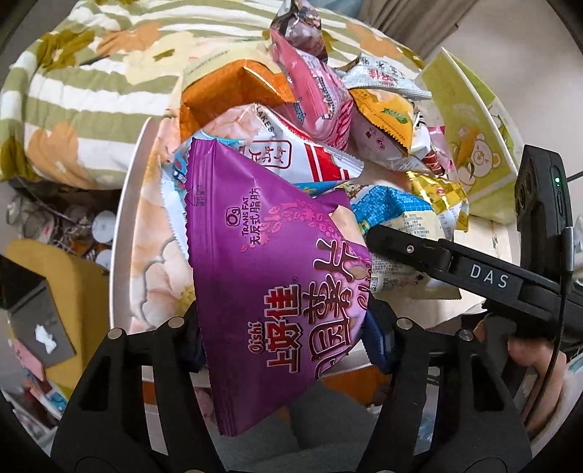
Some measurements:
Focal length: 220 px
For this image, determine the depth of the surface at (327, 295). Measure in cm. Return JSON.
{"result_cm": 8.3}
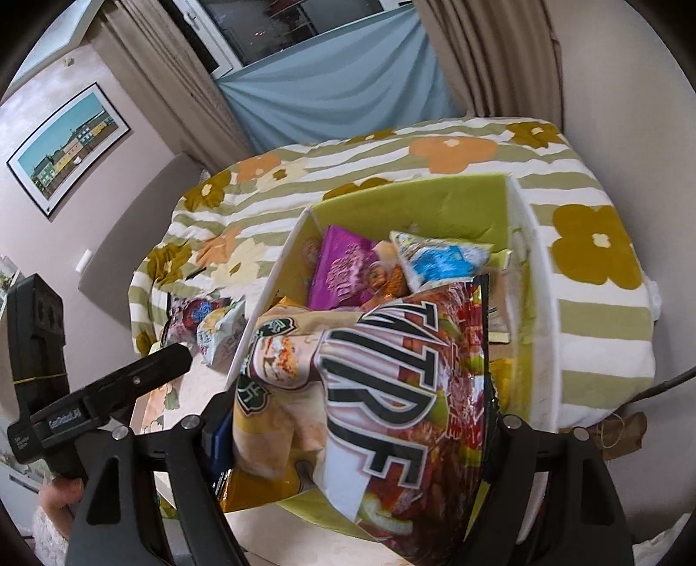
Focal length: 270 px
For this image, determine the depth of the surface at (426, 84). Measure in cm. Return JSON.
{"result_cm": 98.0}
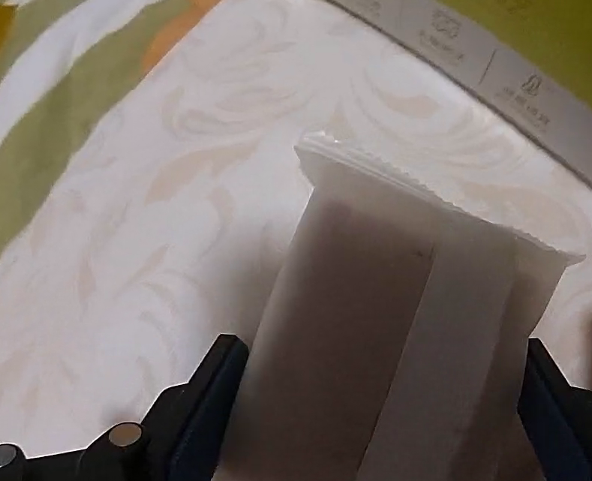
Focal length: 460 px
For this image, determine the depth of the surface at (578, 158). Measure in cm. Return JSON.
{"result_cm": 12.8}
